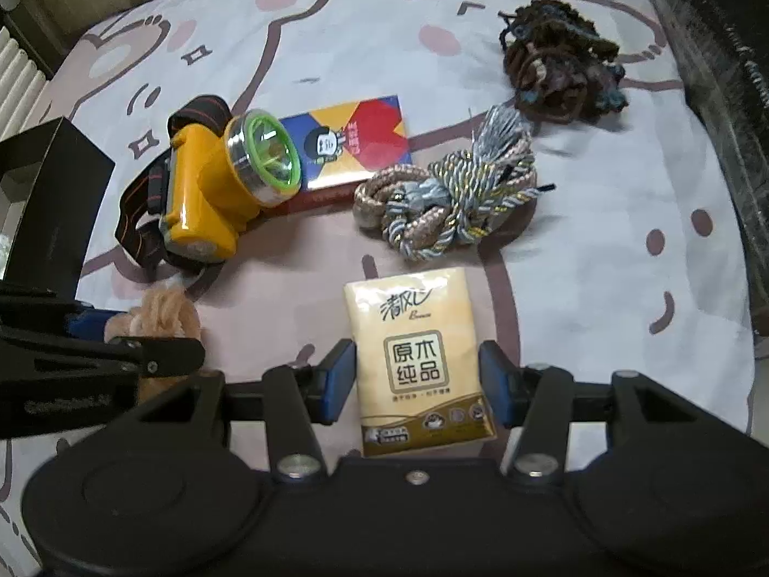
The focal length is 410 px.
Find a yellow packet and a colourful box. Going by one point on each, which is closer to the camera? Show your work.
Yellow packet: at (419, 391), depth ≈ 14.1 cm
Colourful box: at (344, 142), depth ≈ 22.8 cm
Comparison: 14.1 < 22.8
Answer: yellow packet
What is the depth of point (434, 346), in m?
0.15
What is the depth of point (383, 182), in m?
0.20
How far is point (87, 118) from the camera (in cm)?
28.9
